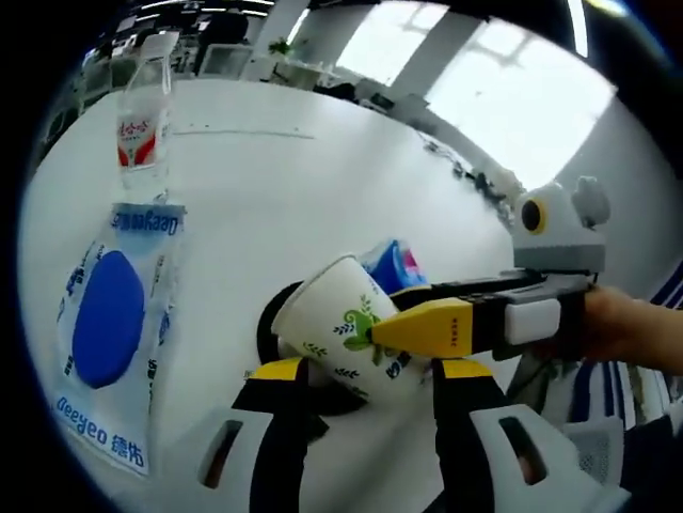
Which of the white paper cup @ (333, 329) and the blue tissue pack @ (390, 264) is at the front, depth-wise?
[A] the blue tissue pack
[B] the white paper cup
[B] the white paper cup
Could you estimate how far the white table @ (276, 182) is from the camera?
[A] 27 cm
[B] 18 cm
[A] 27 cm
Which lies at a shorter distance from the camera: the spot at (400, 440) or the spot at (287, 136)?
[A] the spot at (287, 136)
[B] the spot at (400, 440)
[B] the spot at (400, 440)
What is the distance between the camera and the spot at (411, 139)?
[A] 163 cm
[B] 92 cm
[B] 92 cm
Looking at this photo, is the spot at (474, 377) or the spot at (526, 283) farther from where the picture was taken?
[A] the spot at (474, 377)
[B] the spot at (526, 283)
[B] the spot at (526, 283)
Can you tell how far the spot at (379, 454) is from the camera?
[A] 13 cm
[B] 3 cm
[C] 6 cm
[A] 13 cm
